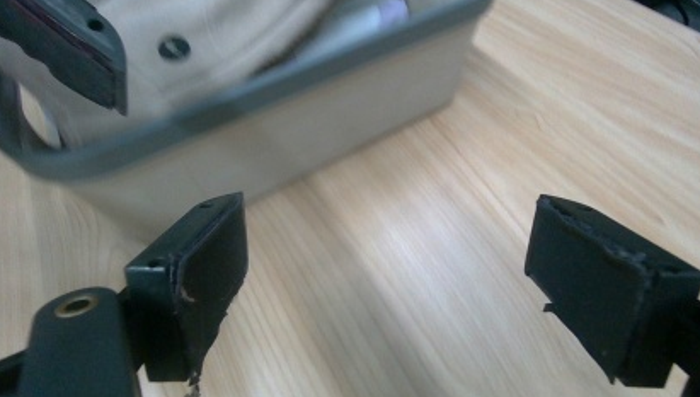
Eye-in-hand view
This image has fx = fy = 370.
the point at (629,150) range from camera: 25 centimetres
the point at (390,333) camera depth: 19 centimetres
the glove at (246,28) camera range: 19 centimetres
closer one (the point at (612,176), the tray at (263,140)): the tray at (263,140)
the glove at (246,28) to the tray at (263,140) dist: 6 centimetres
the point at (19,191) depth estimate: 24 centimetres
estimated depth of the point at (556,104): 27 centimetres
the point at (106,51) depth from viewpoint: 8 centimetres
